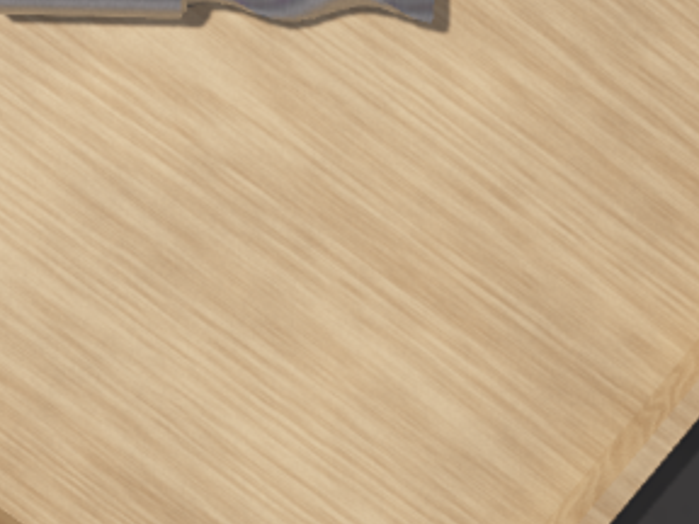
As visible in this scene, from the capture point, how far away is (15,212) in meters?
0.326

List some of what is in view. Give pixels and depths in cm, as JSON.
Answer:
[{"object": "tray", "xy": [154, 221], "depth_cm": 32.9}]

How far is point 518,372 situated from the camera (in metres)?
0.344

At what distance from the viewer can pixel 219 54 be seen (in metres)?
0.325

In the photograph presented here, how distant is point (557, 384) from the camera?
34.5 cm
